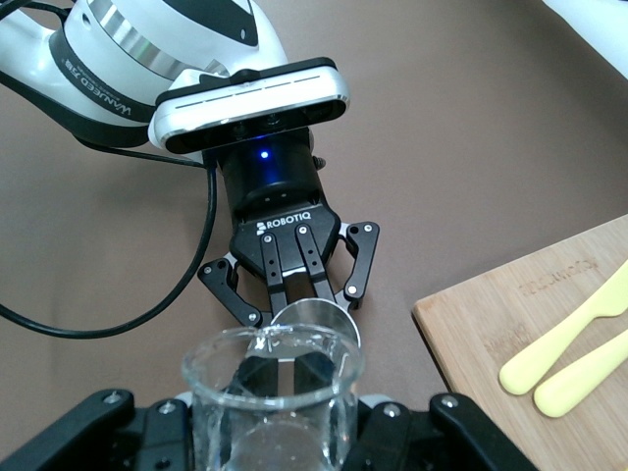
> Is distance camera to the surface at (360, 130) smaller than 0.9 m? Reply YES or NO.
YES
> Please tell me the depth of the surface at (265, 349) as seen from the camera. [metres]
0.154
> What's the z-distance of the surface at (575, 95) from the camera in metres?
0.419
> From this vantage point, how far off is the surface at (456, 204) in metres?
0.374
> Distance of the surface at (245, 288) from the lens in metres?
0.361
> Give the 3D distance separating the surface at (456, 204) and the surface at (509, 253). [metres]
0.067
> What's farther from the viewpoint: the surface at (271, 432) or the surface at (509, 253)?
surface at (509, 253)
